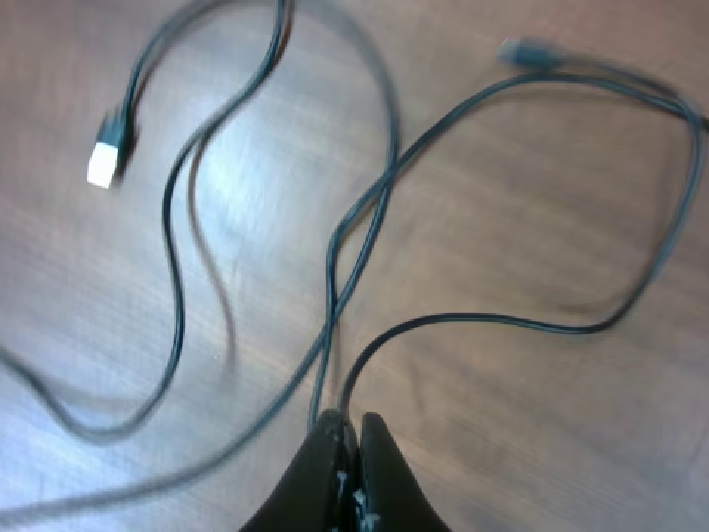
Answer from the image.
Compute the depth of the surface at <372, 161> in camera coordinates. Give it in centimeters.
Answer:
23.3
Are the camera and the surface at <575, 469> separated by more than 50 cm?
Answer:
nope
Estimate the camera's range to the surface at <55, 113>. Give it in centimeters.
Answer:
24.4
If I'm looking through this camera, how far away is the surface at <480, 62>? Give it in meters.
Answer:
0.232
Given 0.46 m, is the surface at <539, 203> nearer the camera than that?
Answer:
yep
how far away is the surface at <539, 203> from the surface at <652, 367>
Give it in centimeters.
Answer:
9.2
